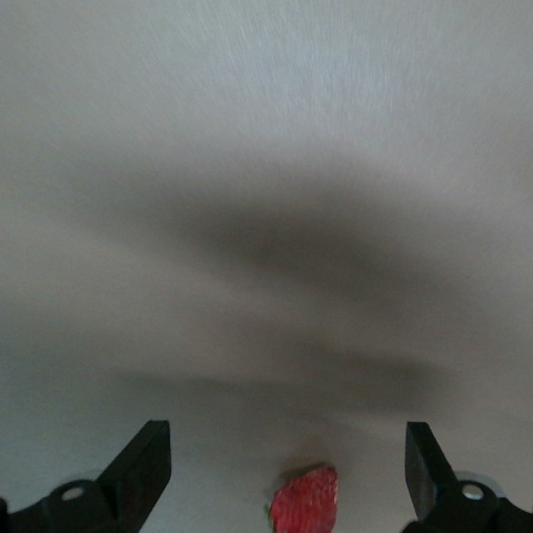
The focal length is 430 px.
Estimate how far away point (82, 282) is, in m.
0.176
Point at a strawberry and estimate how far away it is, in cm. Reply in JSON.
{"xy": [303, 508], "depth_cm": 19.1}
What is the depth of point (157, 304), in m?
0.180
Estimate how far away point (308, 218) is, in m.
0.170
